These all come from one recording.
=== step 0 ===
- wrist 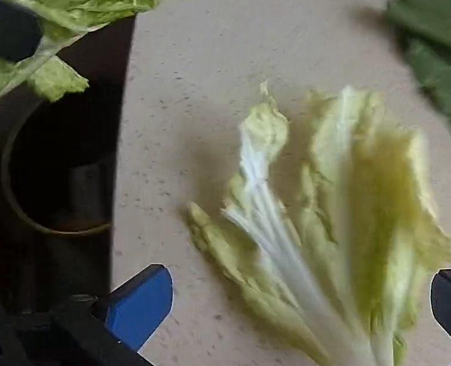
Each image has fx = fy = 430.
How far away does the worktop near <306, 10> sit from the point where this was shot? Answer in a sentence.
From the viewpoint of this photo, the worktop near <306, 10> is 11 inches away.
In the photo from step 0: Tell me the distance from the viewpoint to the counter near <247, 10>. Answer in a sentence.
The counter near <247, 10> is at a depth of 11 inches.
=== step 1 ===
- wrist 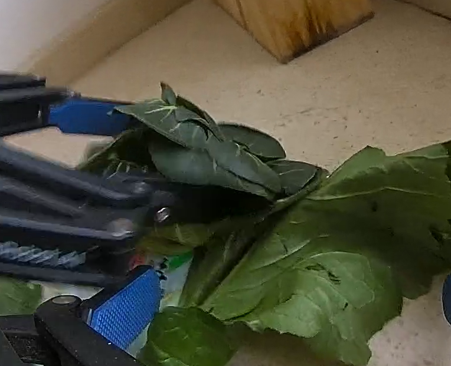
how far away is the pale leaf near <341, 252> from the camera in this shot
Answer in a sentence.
Measured from the camera, the pale leaf near <341, 252> is 6 inches away.
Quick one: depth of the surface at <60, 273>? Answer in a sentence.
The photo places the surface at <60, 273> at a depth of 4 inches.
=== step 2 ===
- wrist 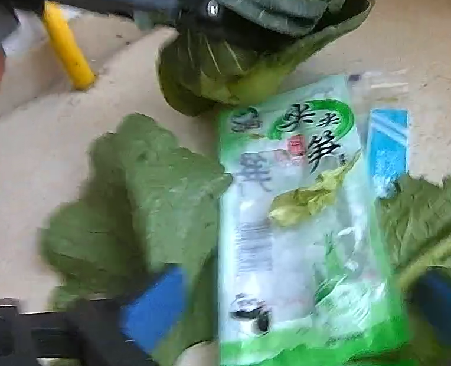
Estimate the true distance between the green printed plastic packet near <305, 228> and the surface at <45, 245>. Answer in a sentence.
distance from the green printed plastic packet near <305, 228> to the surface at <45, 245> is roughly 5 inches
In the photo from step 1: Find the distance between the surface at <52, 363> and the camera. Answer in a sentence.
Looking through the camera, the surface at <52, 363> is about 3 inches away.
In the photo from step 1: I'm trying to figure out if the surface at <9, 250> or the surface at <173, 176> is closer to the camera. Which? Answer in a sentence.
Out of the surface at <9, 250> and the surface at <173, 176>, closest to the camera is the surface at <9, 250>.
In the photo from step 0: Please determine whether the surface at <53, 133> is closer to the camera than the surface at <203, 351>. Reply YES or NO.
NO.
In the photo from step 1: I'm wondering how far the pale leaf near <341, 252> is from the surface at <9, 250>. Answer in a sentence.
The direct distance between the surface at <9, 250> and the pale leaf near <341, 252> works out to 5 inches.
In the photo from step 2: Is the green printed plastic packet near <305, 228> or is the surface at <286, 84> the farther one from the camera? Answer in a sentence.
Between the green printed plastic packet near <305, 228> and the surface at <286, 84>, the more distant from the lens is the surface at <286, 84>.
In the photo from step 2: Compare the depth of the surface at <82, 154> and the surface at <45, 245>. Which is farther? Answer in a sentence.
Of the surface at <82, 154> and the surface at <45, 245>, the more distant from the viewpoint is the surface at <82, 154>.
